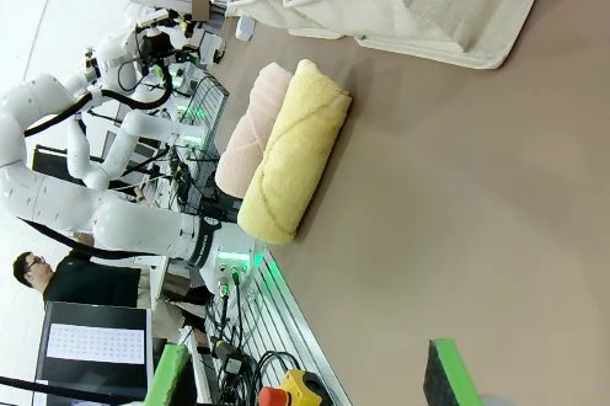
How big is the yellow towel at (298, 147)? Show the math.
True size ≈ 21.4 cm
Opposite edges: (262, 239), (326, 78)
Size in the image = √((326 − 262)² + (239 − 78)²) = 173 px
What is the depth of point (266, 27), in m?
1.022
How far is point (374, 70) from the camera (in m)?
0.505
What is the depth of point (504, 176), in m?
0.304
